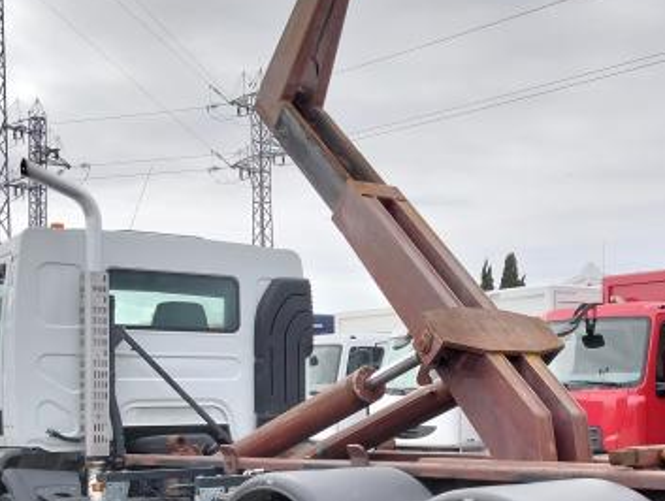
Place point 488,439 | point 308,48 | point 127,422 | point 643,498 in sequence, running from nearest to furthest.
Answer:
point 643,498, point 488,439, point 308,48, point 127,422

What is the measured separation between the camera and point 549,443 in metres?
4.71

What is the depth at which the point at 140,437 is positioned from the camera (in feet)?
25.5

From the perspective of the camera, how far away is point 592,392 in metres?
11.0

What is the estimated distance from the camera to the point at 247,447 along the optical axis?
20.9 ft

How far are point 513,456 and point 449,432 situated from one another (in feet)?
24.8

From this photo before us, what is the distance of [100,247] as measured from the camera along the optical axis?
7.30 m

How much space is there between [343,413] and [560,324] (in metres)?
5.78

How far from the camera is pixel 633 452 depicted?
13.0 feet

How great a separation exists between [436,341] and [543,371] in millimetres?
496

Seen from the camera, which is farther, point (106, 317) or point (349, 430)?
point (106, 317)

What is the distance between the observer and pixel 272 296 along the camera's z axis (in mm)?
8255

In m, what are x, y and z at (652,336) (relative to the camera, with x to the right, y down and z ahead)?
(2.97, 0.79, 10.88)

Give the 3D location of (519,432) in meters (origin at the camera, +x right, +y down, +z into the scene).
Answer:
(0.76, 0.75, 4.85)

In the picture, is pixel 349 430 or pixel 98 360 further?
pixel 98 360

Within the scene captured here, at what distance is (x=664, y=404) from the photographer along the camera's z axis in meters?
10.8

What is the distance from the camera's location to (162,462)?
23.3 feet

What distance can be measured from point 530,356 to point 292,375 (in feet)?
11.1

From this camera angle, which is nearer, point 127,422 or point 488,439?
point 488,439

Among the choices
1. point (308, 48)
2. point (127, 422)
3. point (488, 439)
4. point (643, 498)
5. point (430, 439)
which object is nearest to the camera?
point (643, 498)

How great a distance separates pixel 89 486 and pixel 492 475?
134 inches

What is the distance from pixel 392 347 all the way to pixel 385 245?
10418 mm

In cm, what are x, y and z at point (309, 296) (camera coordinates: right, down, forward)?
(-15, 33, 849)
